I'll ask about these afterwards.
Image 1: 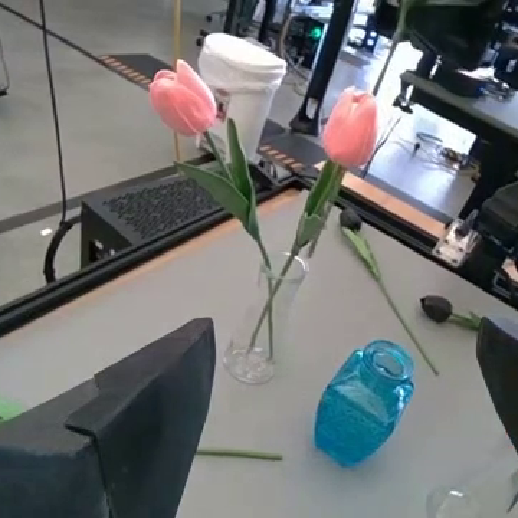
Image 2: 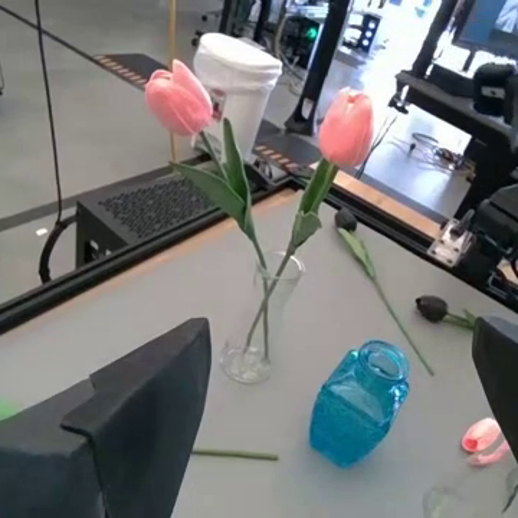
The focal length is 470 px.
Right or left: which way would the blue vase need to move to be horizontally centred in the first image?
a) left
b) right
a
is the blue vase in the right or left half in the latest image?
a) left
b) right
b
